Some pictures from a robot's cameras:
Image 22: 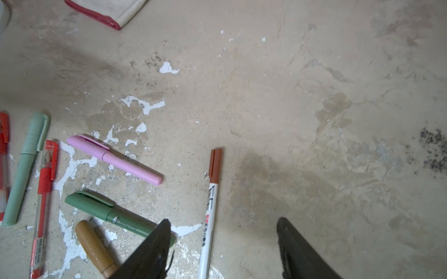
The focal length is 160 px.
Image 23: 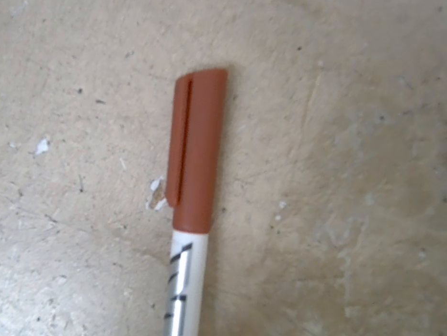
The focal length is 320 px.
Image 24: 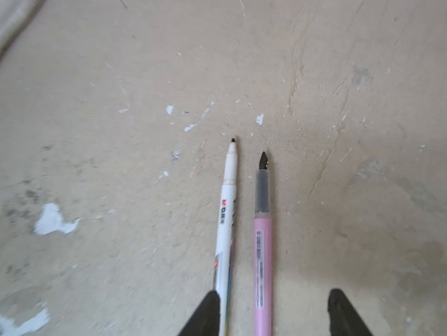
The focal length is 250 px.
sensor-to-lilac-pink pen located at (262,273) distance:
0.155 metres
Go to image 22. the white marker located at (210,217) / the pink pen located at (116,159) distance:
0.135 metres
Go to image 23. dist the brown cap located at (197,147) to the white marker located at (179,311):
0.042 metres
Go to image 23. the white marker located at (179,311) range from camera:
0.083 metres
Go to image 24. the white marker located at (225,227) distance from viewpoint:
0.166 metres
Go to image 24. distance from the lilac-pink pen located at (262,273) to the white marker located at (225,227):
0.035 metres
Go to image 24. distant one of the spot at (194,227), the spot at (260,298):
the spot at (194,227)
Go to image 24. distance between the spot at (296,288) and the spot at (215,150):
0.105 metres
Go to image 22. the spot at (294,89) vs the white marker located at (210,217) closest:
the white marker located at (210,217)
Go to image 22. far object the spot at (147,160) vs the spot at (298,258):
the spot at (147,160)
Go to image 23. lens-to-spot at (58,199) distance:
0.091 metres
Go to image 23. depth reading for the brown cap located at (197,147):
0.088 metres
